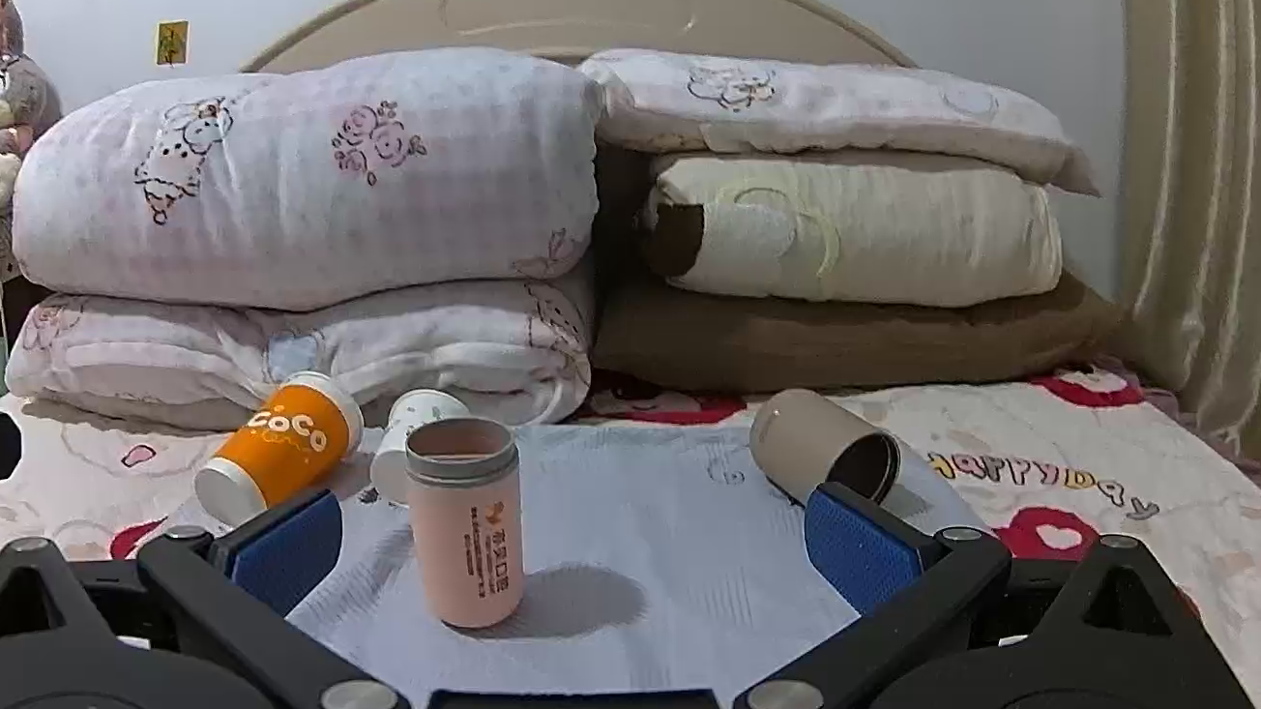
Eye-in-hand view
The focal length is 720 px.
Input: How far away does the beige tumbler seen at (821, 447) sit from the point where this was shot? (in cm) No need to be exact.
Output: 49 centimeters
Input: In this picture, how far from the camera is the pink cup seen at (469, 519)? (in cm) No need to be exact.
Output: 38 centimeters
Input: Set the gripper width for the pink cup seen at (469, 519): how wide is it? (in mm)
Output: 64 millimeters
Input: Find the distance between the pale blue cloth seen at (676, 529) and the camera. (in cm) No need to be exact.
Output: 50 centimeters
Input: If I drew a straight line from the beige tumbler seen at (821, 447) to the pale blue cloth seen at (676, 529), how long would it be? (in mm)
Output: 119 millimeters
